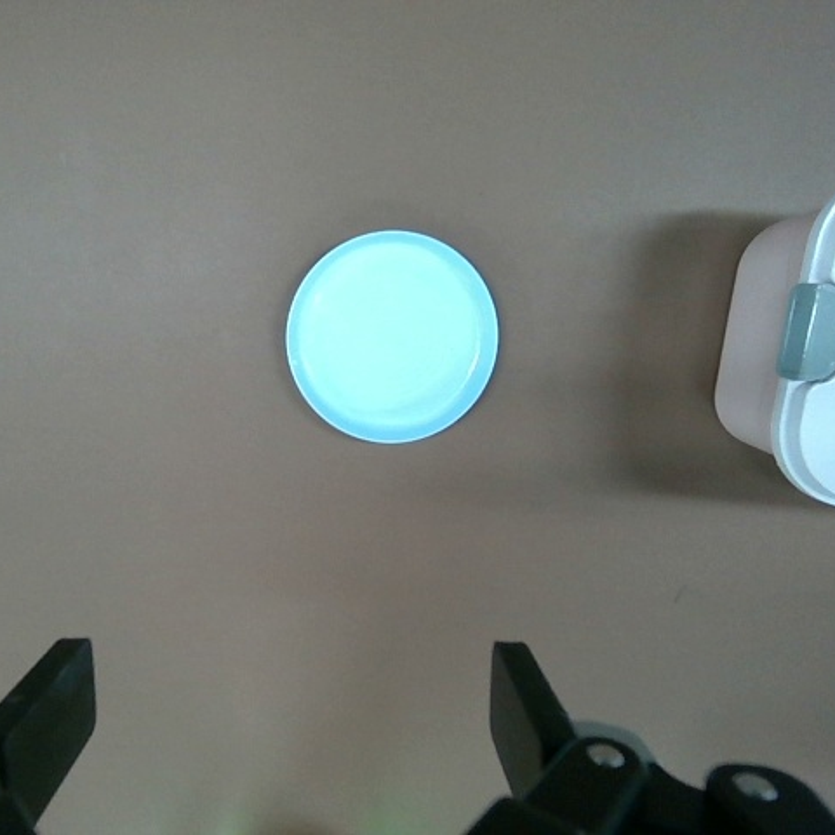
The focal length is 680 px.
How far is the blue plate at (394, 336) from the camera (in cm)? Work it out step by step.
Physical size ≈ 18.6 cm
Opposite edges: (392, 230), (392, 442)
Size in the image = 442 - 230 = 212 px
Depth = focal length × physical size / size in the image = 680 × 18.6 / 212 = 59.7 cm
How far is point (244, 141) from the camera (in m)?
0.585
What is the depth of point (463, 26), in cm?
56.4
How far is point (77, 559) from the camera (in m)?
0.655
